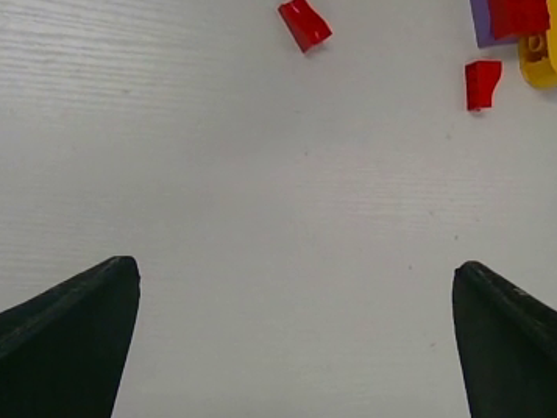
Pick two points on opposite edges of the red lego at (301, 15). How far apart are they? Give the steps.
True size ≈ 3.2 cm
Opposite edges: (292, 0), (318, 44)
Apparent size = √((318 − 292)² + (44 − 0)²) = 51 px
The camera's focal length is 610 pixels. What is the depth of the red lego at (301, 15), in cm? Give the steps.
Distance from the camera = focal length × true size ÷ apparent size = 610 × 3.2 ÷ 51 = 38.3 cm
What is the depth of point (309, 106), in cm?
37.9
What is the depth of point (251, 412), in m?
0.365
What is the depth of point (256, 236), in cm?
36.8
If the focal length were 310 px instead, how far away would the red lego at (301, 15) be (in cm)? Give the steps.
Distance from the camera = focal length × true size ÷ apparent size = 310 × 3.2 ÷ 51 = 19.5 cm
